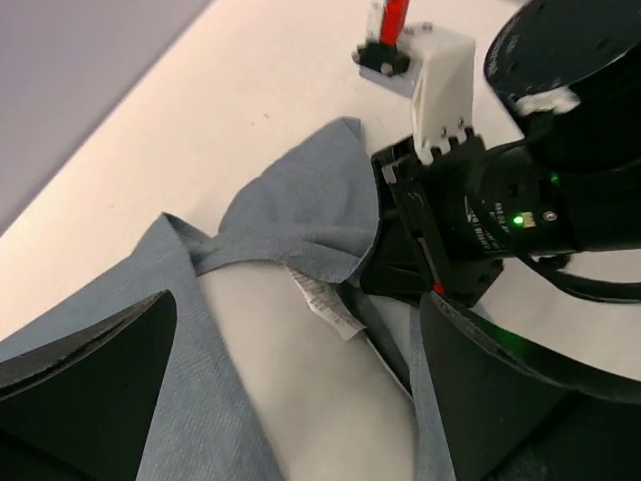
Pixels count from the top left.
Depth reading at the spot at (580, 397)? Measure in centimeters. 6
Could you estimate how much farther the spot at (242, 30) is from the camera than the spot at (114, 445)? Measure in centimeters. 45
does the spot at (144, 12) exceed 30 cm in distance from the camera
Answer yes or no. yes
Which is more close to camera, the spot at (577, 382) or the spot at (202, 68)? spot at (577, 382)
In the actual world, the spot at (577, 382) is how far from the spot at (242, 30)? Measure in centimeters. 58
